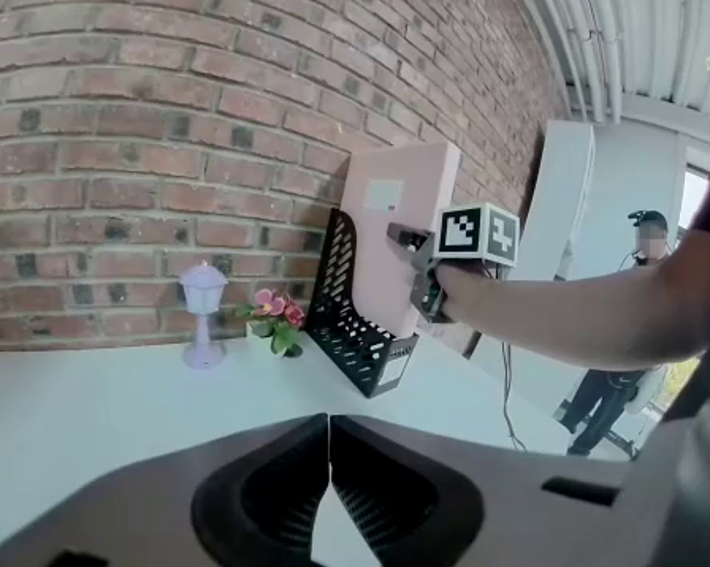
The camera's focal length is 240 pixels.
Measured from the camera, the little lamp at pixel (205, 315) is 350mm away.
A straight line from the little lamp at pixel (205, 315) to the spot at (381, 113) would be 574mm long.
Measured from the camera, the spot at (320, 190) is 491mm away.
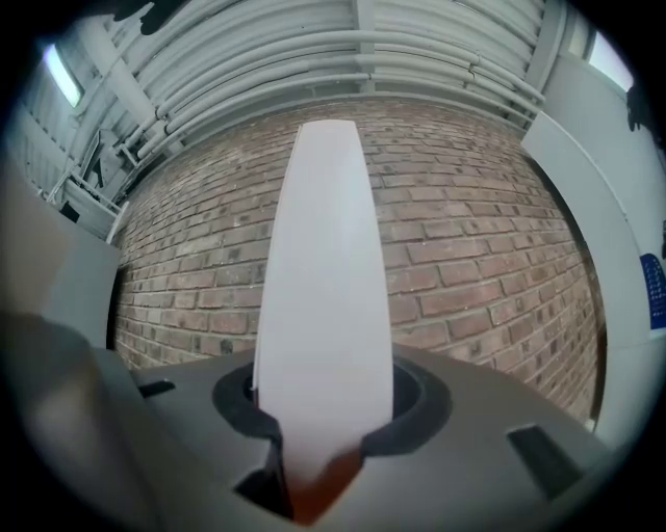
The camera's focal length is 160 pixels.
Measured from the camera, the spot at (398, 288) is 307mm away.
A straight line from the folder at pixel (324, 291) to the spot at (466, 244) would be 432mm long.
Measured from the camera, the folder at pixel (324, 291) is 61mm away.
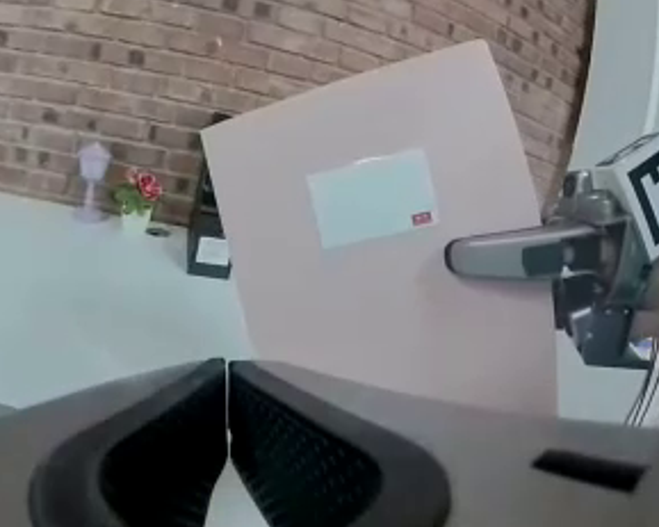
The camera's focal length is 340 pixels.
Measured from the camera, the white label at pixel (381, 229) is 259mm away.
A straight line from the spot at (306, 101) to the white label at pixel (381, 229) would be 111mm long.
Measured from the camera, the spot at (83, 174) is 618mm away.
